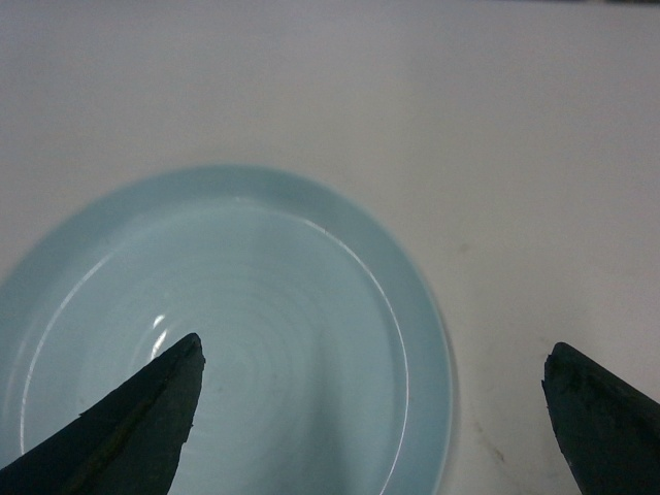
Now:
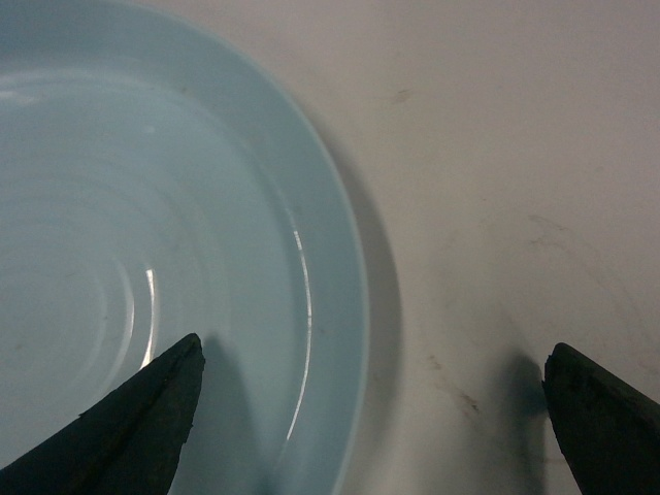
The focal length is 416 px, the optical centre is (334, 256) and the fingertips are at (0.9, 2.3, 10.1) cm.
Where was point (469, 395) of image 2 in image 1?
[499, 450]
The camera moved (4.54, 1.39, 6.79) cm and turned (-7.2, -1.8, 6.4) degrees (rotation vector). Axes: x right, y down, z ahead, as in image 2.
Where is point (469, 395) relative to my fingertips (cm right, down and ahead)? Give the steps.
Same point in image 1: (499, 450)
Lens distortion: small
Without the rotation = (499, 450) rotated by (7.2, 1.8, -6.4) degrees = (523, 373)
Disparity in x = 523 − 469 = 54 px
Pixels from centre = 523 − 334 = 189 px
Depth = (focal length × move right − pixels from centre × move ahead) / disparity = (416 × 4.54 − 189 × 6.79) / 54 = (1888.64 − 1283.31) / 54 = 605.33 / 54 = 11.2 cm
Right of the camera = (x − centre x) × depth / focal length = (469 − 334) × 11.2 / 416 = 3.6 cm
Down from the camera = (y − centre y) × depth / focal length = (395 − 256) × 11.2 / 416 = 3.7 cm
Offset = (right, down, depth) − fingertips = (3.6, 3.7, 11.2) − (0.9, 2.3, 10.1) = (2.7, 1.4, 1.1) cm
Would the fingertips close on that exact spot? no
